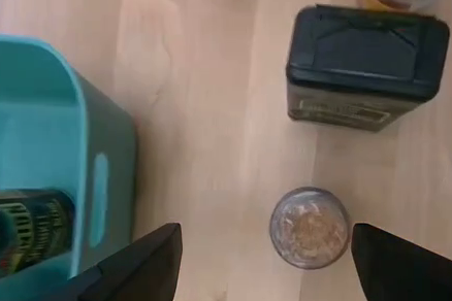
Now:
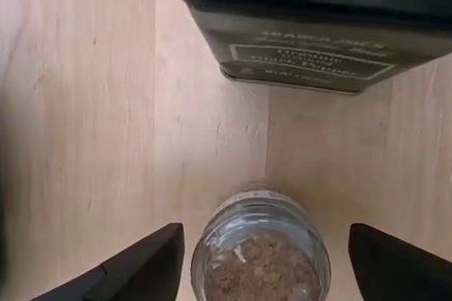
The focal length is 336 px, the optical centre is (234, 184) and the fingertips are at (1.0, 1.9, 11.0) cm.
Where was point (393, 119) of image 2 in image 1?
[399, 148]
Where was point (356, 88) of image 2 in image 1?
[373, 128]
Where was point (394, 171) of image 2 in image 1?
[400, 184]
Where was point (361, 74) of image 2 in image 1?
[373, 119]
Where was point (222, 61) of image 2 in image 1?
[291, 108]
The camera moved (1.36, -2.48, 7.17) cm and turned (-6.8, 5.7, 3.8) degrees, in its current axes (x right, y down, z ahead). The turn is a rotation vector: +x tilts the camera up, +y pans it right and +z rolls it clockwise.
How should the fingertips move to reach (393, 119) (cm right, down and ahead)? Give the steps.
In image 1: (399, 148)
Lens distortion: small
With the camera's turn undone = (399, 148) rotated by (6.8, -5.7, -3.8) degrees = (358, 100)
Disparity in x = 358 - 393 = -35 px
Pixels from centre = 358 - 234 = 124 px
Depth = (focal length * move right - pixels from centre * move ahead) / disparity = (336 * 1.36 - 124 * 7.17) / (-35) = (456.96 - 889.08) / (-35) = -432.12 / (-35) = 12.3 cm
Right of the camera = (x - centre x) * depth / focal length = (393 - 234) * 12.3 / 336 = 5.8 cm
Down from the camera = (y - centre y) * depth / focal length = (119 - 184) * 12.3 / 336 = -2.4 cm
From the fingertips = (right, down, depth) - fingertips = (5.8, -2.4, 12.3) - (1.0, 1.9, 11.0) = (4.8, -4.3, 1.3) cm
Between the fingers? no
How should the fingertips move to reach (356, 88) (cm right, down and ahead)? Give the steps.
In image 1: (373, 128)
Lens distortion: small
With the camera's turn undone = (373, 128) rotated by (6.8, -5.7, -3.8) degrees = (333, 81)
Disparity in x = 333 - 356 = -23 px
Pixels from centre = 333 - 234 = 99 px
Depth = (focal length * move right - pixels from centre * move ahead) / disparity = (336 * 1.36 - 99 * 7.17) / (-23) = (456.96 - 709.83) / (-23) = -252.87 / (-23) = 11.0 cm
Right of the camera = (x - centre x) * depth / focal length = (356 - 234) * 11.0 / 336 = 4.0 cm
Down from the camera = (y - centre y) * depth / focal length = (88 - 184) * 11.0 / 336 = -3.1 cm
From the fingertips = (right, down, depth) - fingertips = (4.0, -3.1, 11.0) - (1.0, 1.9, 11.0) = (3.0, -5.0, 0.0) cm
Between the fingers? no
